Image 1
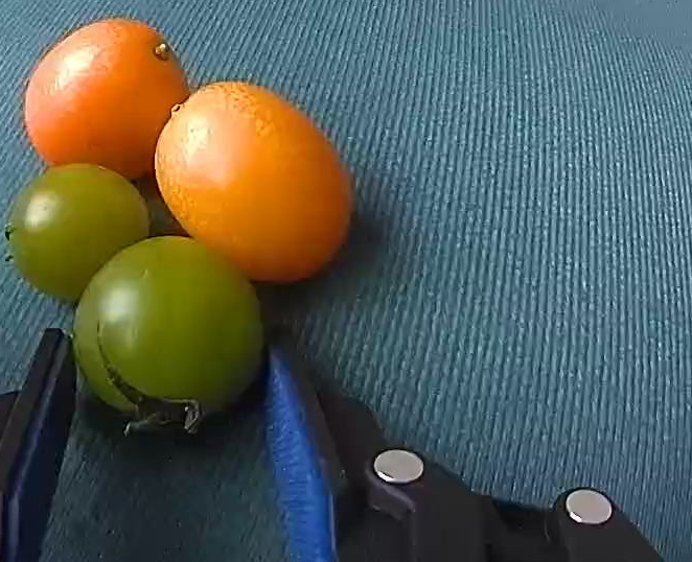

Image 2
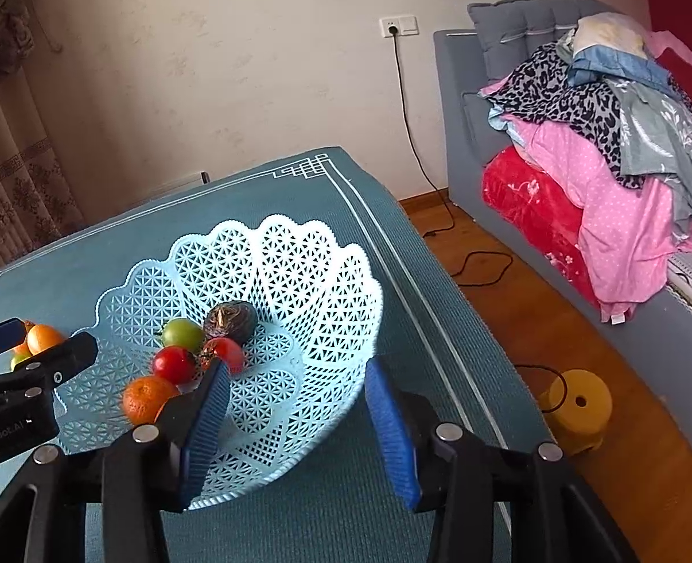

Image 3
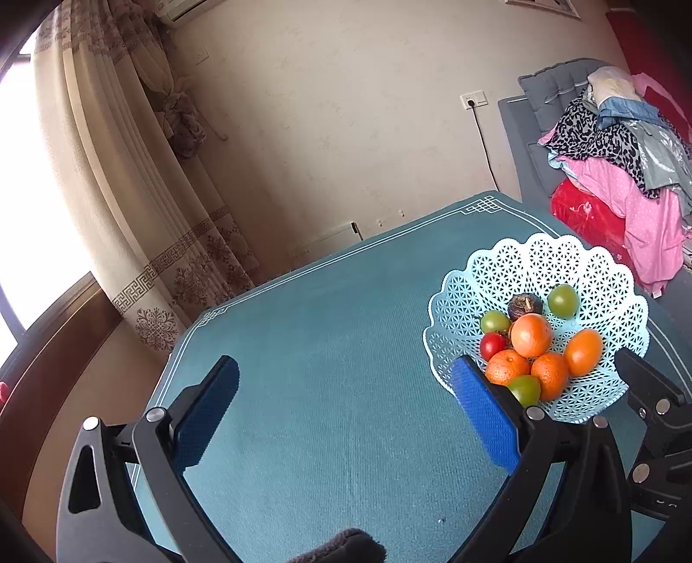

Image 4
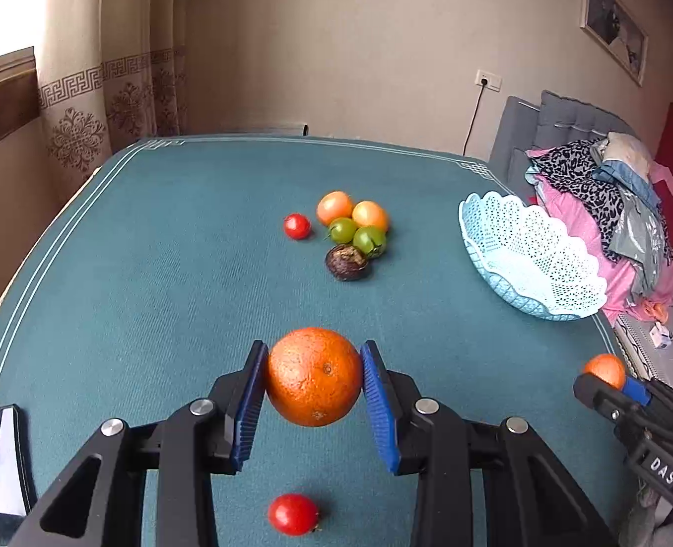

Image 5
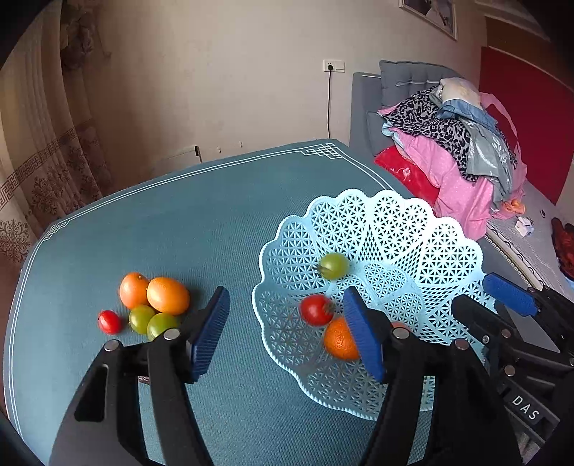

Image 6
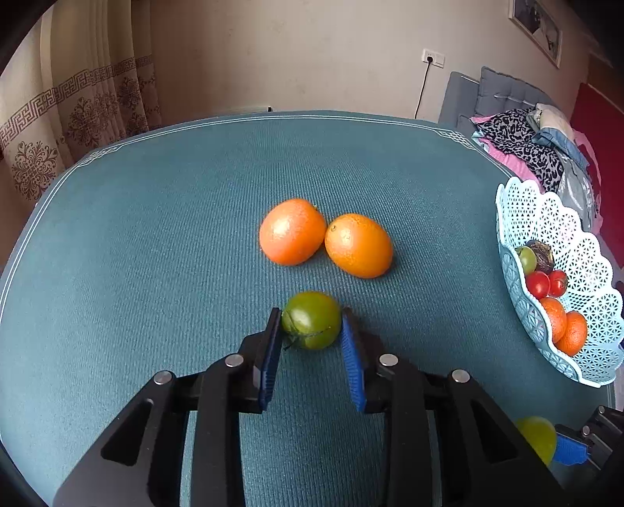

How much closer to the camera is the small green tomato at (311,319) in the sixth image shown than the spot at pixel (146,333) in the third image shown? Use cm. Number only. 47.2
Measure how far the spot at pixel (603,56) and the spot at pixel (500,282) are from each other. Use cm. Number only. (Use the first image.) 10.5
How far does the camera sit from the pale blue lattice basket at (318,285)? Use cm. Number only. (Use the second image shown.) 23.7
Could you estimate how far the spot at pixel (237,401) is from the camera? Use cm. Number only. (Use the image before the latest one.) 13.9
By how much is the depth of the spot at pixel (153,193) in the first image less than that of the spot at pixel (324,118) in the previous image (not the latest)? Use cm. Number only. 125.9
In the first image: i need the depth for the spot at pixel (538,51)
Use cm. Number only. 19.8
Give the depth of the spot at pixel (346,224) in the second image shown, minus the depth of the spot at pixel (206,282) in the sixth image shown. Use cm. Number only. 20.2
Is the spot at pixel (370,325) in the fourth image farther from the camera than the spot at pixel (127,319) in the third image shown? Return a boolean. false
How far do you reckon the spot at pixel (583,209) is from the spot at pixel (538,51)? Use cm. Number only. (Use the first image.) 6.5
